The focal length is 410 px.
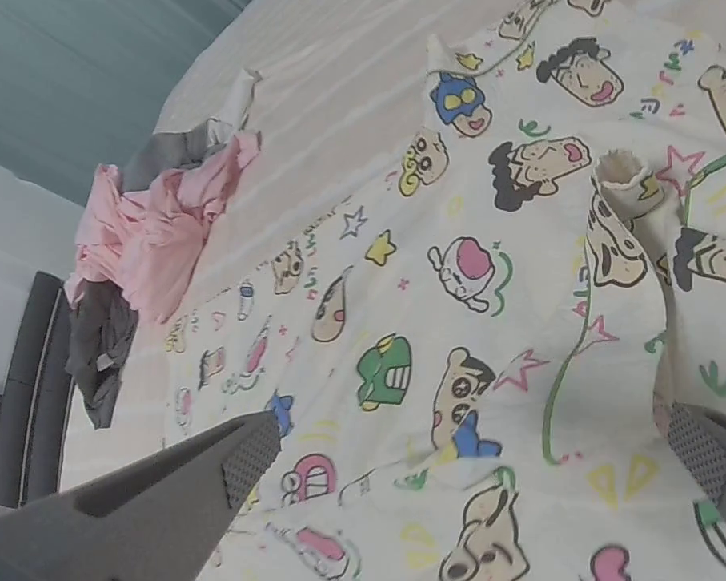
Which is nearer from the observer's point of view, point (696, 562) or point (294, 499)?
point (696, 562)

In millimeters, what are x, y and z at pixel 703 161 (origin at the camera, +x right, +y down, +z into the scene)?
(149, -52, 136)

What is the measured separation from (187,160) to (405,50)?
0.404 meters

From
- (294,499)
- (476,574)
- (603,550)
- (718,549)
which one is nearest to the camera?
(718,549)

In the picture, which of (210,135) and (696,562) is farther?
(210,135)

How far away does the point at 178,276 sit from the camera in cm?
53.7

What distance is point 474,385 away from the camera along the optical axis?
0.671ft

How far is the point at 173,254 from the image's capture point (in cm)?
52.8

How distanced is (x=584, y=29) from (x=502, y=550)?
28.8 centimetres

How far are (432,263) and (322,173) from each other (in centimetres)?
17.7

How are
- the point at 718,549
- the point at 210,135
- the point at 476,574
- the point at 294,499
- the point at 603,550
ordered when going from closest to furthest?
the point at 718,549, the point at 603,550, the point at 476,574, the point at 294,499, the point at 210,135

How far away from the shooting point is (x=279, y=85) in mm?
568

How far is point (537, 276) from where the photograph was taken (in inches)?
7.75

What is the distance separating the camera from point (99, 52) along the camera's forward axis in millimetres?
1486

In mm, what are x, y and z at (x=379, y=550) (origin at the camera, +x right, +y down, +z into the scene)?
(3, 131, 199)

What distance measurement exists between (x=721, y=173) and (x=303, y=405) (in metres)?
0.283

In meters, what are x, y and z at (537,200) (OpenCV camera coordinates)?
(0.094, -0.047, 0.206)

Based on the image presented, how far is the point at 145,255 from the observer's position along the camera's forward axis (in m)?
0.513

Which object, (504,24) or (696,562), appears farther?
(504,24)

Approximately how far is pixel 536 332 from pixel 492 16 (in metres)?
0.263

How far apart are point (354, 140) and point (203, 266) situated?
277 mm

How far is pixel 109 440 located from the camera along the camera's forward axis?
619 mm

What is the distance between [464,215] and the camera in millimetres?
240
